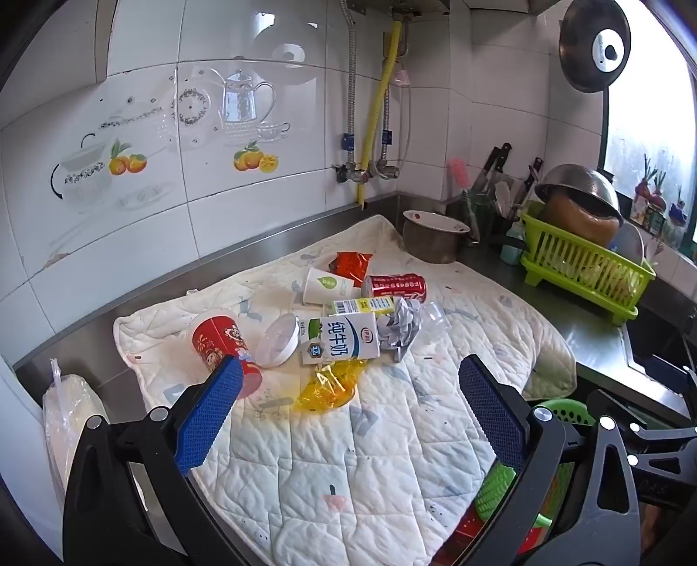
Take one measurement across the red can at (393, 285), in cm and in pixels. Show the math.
True size ~ 11.8 cm
Edges: (362, 283), (426, 288)
Apparent size = sqrt((426 - 362)**2 + (288 - 283)**2) = 64 px
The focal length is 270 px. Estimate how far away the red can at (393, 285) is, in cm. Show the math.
Depth = focal length * true size / apparent size = 270 * 11.8 / 64 = 49.8 cm
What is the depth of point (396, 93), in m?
0.638
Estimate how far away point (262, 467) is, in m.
0.243
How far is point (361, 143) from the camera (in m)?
0.628
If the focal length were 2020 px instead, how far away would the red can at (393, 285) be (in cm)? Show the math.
Depth = focal length * true size / apparent size = 2020 * 11.8 / 64 = 372.4 cm
